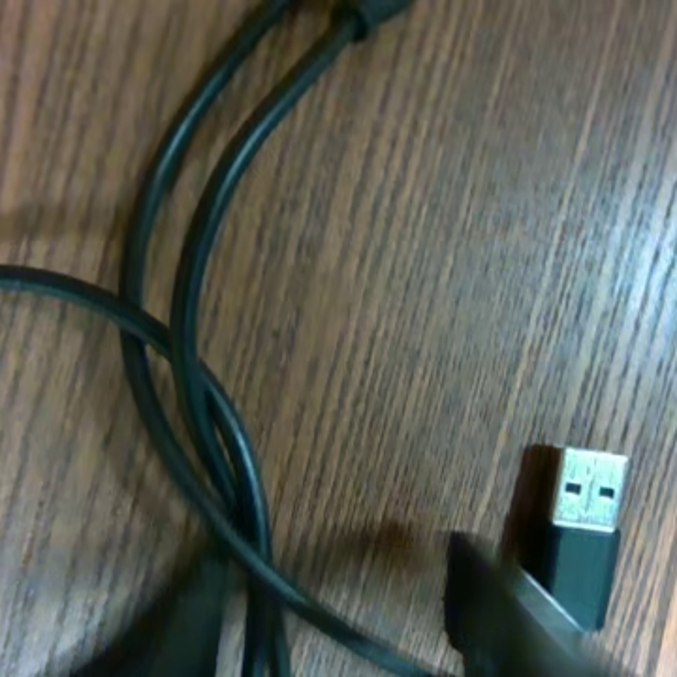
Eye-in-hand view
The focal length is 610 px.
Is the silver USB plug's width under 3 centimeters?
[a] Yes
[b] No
a
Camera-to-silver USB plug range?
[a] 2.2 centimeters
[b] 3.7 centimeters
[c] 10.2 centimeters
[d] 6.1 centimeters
c
